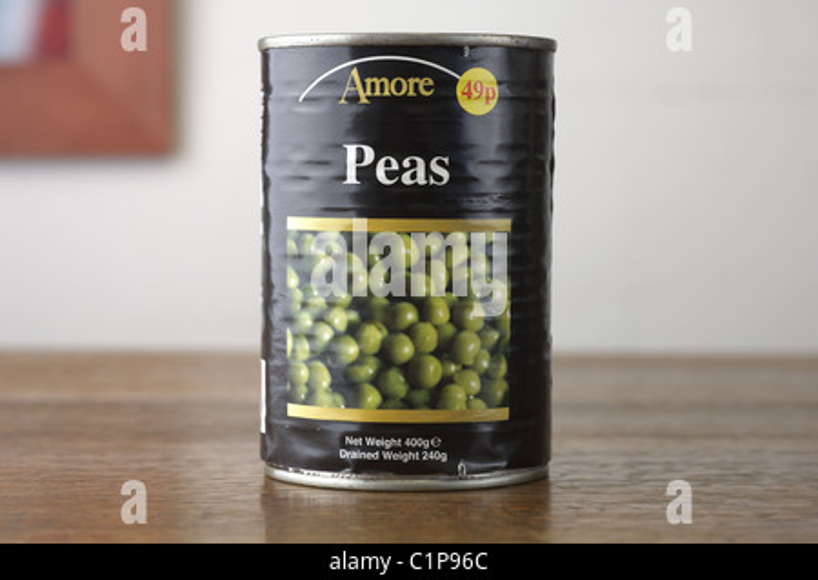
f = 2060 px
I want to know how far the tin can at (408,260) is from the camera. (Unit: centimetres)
51.2cm.
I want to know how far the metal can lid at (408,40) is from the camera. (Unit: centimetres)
51.0cm.
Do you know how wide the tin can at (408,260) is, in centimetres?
7.1cm.
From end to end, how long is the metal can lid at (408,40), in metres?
0.074m.
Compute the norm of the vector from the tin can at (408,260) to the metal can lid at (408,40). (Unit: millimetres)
55mm.
